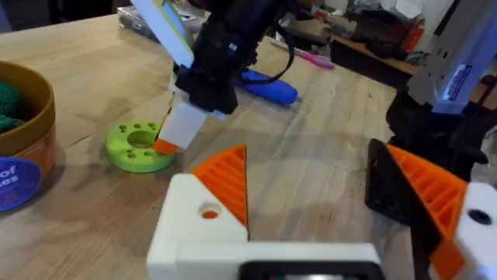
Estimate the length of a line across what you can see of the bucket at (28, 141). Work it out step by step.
True size ≈ 13.4 cm
Opposite edges: (27, 68), (27, 200)
Size in pixels = 200 − 68 = 132 px
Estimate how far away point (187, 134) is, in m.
0.31
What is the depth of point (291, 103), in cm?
58.9
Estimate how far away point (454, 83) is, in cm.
34.5
